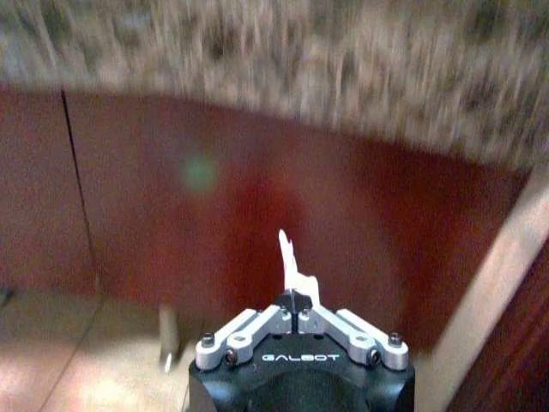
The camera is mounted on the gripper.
How far off is pixel (86, 68) from pixel (95, 69), in mm?
10 mm
How far off is pixel (160, 87) from whoever took this picture, in mm?
375 mm
How far is pixel (84, 69) located from pixel (160, 87), in mm?
91 mm
what depth is pixel (84, 69) at
(in mm)
352 mm
the depth at pixel (95, 69), in mm?
354 mm
the depth at pixel (87, 51), in mm?
343 mm
I'd like the distance from the camera to pixel (72, 74). (in mm)
352 mm
